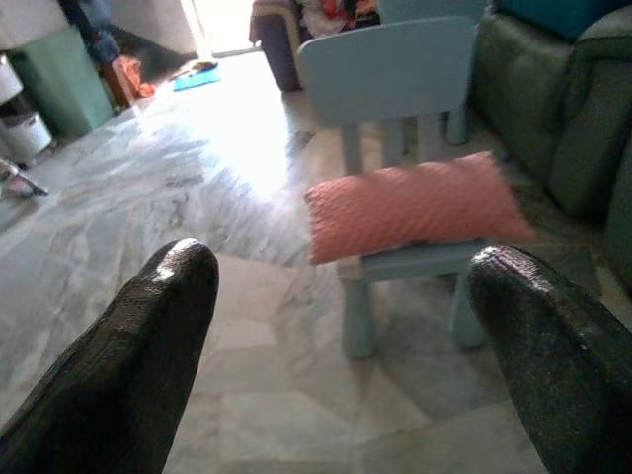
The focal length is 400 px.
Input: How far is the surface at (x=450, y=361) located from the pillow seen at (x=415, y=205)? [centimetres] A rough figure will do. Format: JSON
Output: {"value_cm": 39}
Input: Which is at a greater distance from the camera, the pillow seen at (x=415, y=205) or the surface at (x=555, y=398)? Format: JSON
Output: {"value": "pillow seen at (x=415, y=205)"}
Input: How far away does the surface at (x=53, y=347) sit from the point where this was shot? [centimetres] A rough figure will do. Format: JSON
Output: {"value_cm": 117}
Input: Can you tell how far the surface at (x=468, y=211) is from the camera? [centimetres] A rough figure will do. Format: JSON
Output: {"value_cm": 77}
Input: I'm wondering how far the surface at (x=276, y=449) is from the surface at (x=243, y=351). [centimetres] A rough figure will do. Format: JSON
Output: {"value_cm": 26}
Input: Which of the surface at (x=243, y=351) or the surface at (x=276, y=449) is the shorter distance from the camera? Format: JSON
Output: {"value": "surface at (x=276, y=449)"}
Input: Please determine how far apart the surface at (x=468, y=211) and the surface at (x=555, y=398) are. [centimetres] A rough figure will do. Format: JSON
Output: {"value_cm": 75}
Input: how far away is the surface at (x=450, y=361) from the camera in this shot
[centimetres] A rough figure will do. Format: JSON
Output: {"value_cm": 92}
